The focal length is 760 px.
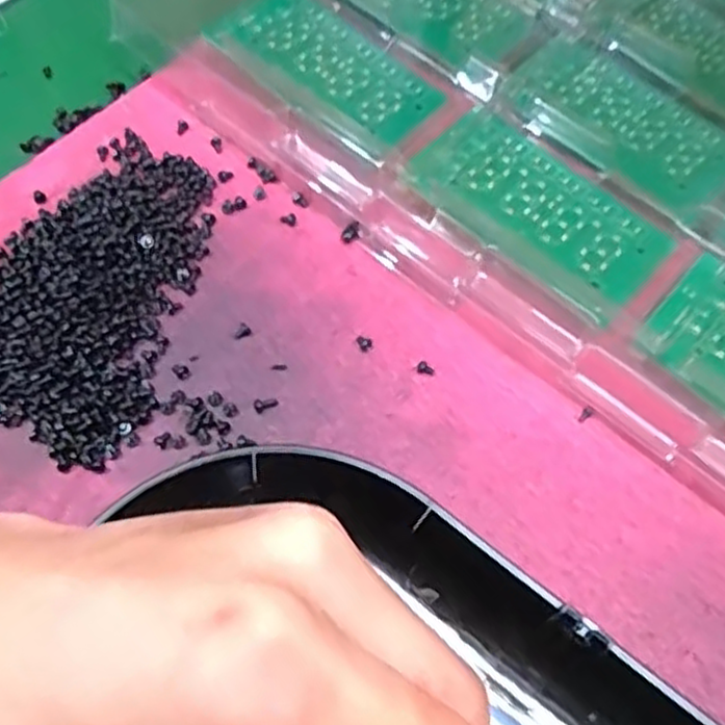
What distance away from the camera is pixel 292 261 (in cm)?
31.4

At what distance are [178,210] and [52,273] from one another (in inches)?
2.27

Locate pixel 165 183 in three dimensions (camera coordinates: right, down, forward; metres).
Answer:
(-0.084, -0.076, 0.322)

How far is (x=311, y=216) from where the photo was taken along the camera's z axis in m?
0.322

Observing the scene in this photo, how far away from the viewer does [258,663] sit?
132 millimetres

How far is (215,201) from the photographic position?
1.053ft

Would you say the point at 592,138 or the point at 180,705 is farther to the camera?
the point at 592,138

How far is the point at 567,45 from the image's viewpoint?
362 mm

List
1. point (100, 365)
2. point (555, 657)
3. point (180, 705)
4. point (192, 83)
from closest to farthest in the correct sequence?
point (180, 705)
point (555, 657)
point (100, 365)
point (192, 83)

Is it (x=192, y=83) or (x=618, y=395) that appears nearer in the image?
(x=618, y=395)

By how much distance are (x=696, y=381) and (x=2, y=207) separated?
0.283m

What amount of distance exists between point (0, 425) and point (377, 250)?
160mm

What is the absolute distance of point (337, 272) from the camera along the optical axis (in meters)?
0.312

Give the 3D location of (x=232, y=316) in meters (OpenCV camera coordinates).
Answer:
(-0.051, -0.018, 0.301)

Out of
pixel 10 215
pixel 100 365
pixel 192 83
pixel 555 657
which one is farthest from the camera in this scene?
pixel 192 83

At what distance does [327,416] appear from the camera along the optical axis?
28.4cm

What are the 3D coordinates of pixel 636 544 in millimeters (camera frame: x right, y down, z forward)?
(95, 63, 270)

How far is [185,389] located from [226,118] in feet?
0.437

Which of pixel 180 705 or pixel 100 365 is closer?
pixel 180 705

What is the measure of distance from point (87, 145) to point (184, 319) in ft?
0.326

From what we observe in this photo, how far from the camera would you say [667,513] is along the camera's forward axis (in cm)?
27.6

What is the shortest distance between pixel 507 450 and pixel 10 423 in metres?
0.181

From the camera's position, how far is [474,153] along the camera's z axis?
0.328 metres
